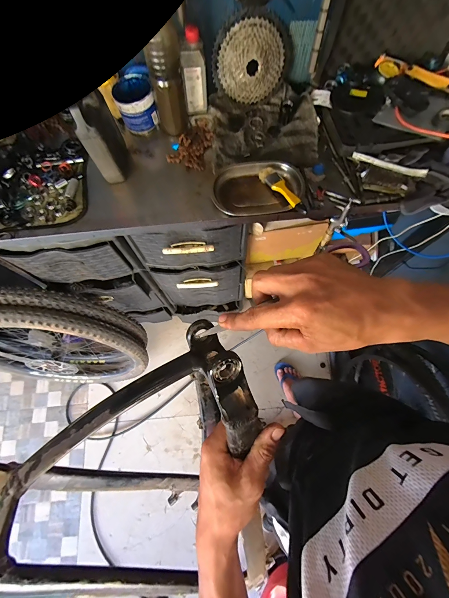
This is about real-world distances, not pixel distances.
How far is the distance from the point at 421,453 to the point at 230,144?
2.454 feet

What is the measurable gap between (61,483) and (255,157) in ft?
2.48

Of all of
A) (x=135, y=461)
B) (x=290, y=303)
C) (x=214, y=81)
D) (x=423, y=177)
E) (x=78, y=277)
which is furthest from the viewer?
(x=135, y=461)

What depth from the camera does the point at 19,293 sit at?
0.81m

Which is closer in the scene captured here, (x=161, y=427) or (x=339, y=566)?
(x=339, y=566)

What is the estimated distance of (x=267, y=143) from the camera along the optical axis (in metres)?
0.72

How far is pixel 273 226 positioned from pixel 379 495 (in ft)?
2.14

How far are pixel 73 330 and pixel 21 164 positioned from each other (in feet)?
1.51

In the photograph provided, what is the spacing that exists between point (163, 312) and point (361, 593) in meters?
1.21

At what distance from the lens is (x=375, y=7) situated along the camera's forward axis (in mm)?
601

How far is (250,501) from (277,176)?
0.65 m

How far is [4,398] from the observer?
1.34m

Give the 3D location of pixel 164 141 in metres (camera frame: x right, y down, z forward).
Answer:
(-0.167, -0.441, 0.766)

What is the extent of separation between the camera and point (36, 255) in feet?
2.33

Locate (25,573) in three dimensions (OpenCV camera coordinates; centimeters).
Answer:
(-16.9, 23.3, 23.1)

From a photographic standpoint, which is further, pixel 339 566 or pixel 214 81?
pixel 214 81

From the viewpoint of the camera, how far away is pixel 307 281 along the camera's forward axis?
0.24m

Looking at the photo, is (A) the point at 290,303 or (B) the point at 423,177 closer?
(A) the point at 290,303

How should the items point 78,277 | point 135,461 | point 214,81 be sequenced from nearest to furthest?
point 214,81 < point 78,277 < point 135,461

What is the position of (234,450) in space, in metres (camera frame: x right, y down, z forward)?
(0.011, 0.155, 0.278)

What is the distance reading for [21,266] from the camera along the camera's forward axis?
0.76 meters

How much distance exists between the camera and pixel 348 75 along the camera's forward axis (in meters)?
0.70

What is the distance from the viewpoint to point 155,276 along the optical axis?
36.83 inches
